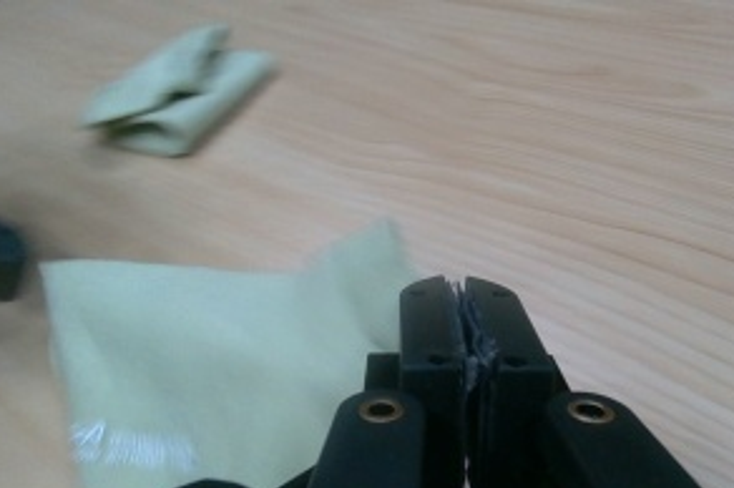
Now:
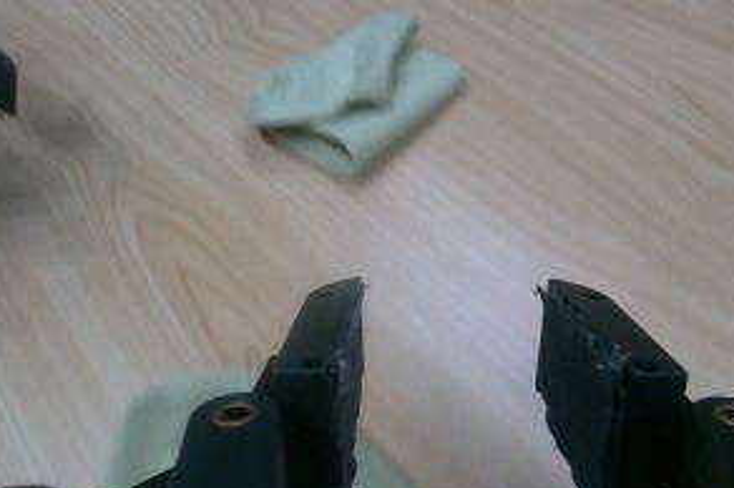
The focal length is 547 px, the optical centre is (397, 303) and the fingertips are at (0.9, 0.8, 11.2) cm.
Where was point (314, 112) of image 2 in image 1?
[135, 107]
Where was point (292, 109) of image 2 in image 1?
[115, 109]
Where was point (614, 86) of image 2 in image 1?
[396, 47]
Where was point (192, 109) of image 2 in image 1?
[35, 139]
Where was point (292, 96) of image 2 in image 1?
[114, 101]
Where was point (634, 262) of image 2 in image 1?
[417, 158]
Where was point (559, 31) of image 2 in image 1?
[351, 20]
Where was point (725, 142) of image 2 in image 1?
[483, 64]
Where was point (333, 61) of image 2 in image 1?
[149, 69]
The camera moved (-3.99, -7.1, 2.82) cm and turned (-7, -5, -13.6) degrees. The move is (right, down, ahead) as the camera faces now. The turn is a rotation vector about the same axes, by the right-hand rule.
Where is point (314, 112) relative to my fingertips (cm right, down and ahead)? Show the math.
Same point in image 1: (135, 107)
Lens distortion: small
Corrected for the turn = (135, 107) rotated by (7, 5, 13.6) degrees = (239, -17)
Parallax in y = -17 - 112 = -129 px
Pixels from centre = -17 - 303 = -320 px
Depth = (focal length * move down - pixels from centre * move ahead) / parallax = (547 * (-7.1) - (-320) * 2.82) / (-129) = (-3883.7 - (-902.4)) / (-129) = -2981.3 / (-129) = 23.1 cm
Right of the camera = (x - centre x) * depth / focal length = (314 - 397) * 23.1 / 547 = -3.5 cm
Down from the camera = (y - centre y) * depth / focal length = (112 - 303) * 23.1 / 547 = -8.1 cm
From the fingertips = (right, down, depth) - fingertips = (-3.5, -8.1, 23.1) - (0.9, 0.8, 11.2) = (-4.4, -8.9, 11.9) cm
Between the fingers? no
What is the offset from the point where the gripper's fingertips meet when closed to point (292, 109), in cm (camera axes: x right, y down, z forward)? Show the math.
Same point in image 1: (115, 109)
Lens distortion: small
Corrected for the turn = (115, 109) rotated by (7, 5, 13.6) degrees = (220, -19)
Parallax in y = -19 - 109 = -128 px
Pixels from centre = -19 - 303 = -322 px
Depth = (focal length * move down - pixels from centre * move ahead) / parallax = (547 * (-7.1) - (-322) * 2.82) / (-128) = (-3883.7 - (-908.04)) / (-128) = -2975.66 / (-128) = 23.2 cm
Right of the camera = (x - centre x) * depth / focal length = (292 - 397) * 23.2 / 547 = -4.5 cm
Down from the camera = (y - centre y) * depth / focal length = (109 - 303) * 23.2 / 547 = -8.2 cm
From the fingertips = (right, down, depth) - fingertips = (-4.5, -8.2, 23.2) - (0.9, 0.8, 11.2) = (-5.4, -9.0, 12.0) cm
Between the fingers? no
